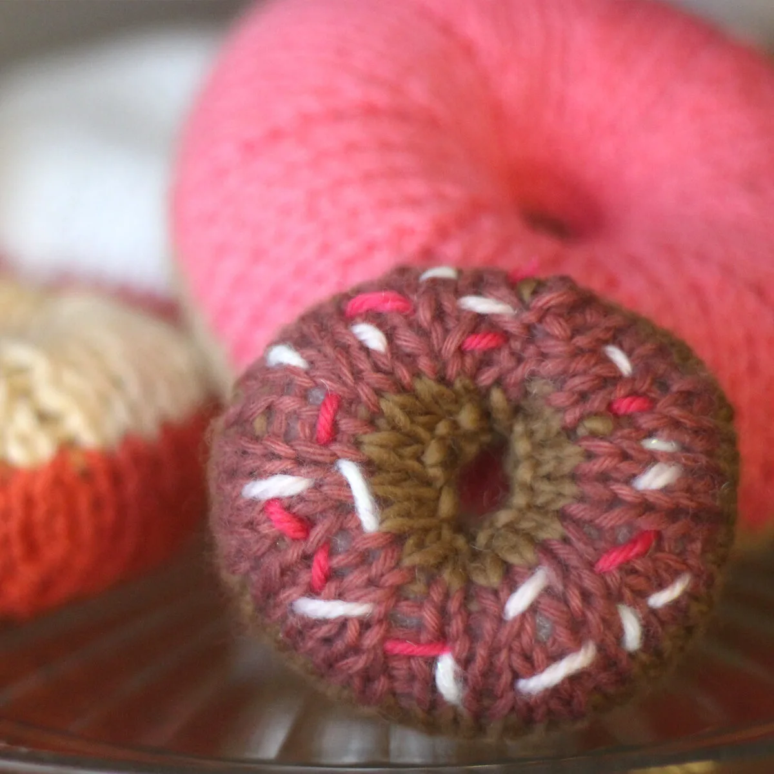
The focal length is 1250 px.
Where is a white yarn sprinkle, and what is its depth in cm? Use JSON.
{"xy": [330, 608], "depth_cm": 14.4}
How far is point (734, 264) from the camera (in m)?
0.182
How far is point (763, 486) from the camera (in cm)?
18.1
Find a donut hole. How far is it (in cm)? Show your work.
Position in the image: (483, 485)
Edges: (465, 531), (500, 437)
Size in the image = √((500 - 465)² + (531 - 437)²) = 100 px
Real size ≈ 1.4 cm
Distance = focal length × real size / size in the image = 1250 × 1.4 / 100 = 17.5 cm
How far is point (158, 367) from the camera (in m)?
0.200
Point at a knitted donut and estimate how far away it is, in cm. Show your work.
Position in the image: (446, 553)
Edges: (210, 480), (733, 515)
Size in the image = √((733 - 210)² + (515 - 480)²) = 524 px
Real size ≈ 6.1 cm
Distance = focal length × real size / size in the image = 1250 × 6.1 / 524 = 14.6 cm
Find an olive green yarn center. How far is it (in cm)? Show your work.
Position in the image: (438, 462)
Edges: (374, 422), (562, 530)
Size in the image = √((562 - 374)² + (530 - 422)²) = 217 px
Real size ≈ 2.6 cm
Distance = focal length × real size / size in the image = 1250 × 2.6 / 217 = 15.0 cm
